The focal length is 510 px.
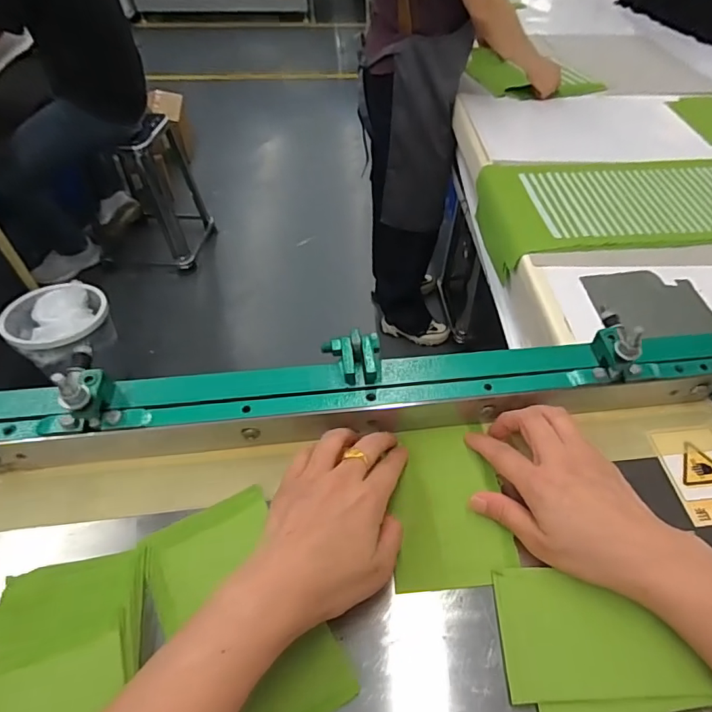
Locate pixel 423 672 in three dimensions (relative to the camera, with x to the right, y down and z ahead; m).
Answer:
(0.040, 0.189, 0.282)

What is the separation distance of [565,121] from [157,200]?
143.9 centimetres

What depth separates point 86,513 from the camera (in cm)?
37.9

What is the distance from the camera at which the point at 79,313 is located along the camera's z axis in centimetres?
163.2

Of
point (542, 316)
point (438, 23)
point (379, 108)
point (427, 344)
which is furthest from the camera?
point (427, 344)

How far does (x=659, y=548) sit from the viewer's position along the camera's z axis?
268 millimetres

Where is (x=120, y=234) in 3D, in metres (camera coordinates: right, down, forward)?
(-0.990, -0.508, 2.357)

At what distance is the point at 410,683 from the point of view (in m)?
0.28

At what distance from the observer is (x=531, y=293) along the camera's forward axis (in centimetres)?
76.0

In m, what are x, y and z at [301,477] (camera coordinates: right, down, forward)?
(-0.034, 0.079, 0.325)

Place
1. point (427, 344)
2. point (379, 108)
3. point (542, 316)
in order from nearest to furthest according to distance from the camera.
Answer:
point (542, 316) → point (379, 108) → point (427, 344)

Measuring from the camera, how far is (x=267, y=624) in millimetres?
257

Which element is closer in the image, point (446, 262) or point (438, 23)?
point (438, 23)

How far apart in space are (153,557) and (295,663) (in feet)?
0.40

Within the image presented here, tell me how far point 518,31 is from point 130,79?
1.41 meters

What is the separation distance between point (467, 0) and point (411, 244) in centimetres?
63.0

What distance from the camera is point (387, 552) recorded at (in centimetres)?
30.5

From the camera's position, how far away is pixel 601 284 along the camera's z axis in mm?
751

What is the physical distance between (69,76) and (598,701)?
2.18 m

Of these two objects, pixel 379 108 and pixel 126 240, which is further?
pixel 126 240

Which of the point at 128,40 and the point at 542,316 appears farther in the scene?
the point at 128,40

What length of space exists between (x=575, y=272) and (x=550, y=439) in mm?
515

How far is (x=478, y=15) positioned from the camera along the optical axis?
1109 mm
